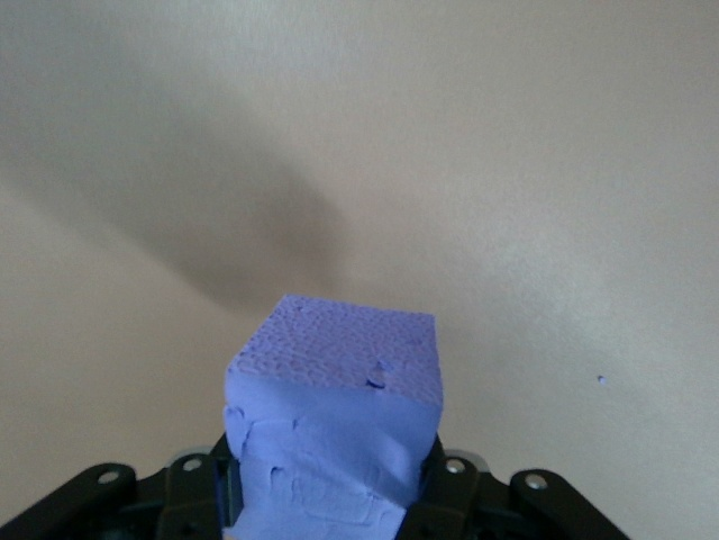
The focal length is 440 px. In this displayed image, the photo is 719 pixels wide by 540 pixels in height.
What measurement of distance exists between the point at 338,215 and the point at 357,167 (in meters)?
0.028

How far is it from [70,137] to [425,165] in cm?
18.3

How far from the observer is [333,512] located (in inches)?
4.98

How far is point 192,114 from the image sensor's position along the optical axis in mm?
219

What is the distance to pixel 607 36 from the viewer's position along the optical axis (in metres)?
0.213

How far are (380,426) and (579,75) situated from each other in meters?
0.202

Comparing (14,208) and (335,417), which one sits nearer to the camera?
(335,417)

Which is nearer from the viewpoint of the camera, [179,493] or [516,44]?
[179,493]

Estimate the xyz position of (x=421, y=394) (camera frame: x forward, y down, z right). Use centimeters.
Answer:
(11.7, 3.2, 1.6)

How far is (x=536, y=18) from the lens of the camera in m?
0.209

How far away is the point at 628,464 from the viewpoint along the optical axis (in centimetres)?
29.6

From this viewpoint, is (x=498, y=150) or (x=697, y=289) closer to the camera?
(x=498, y=150)

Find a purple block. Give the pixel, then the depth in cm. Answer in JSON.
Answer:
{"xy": [331, 433], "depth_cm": 11.9}

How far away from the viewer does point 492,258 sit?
0.810ft

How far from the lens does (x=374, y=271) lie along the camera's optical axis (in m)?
0.248

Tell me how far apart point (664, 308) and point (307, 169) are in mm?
226

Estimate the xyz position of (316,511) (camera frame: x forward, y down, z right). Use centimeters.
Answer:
(12.7, 6.9, -1.4)

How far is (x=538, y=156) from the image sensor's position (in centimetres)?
23.0
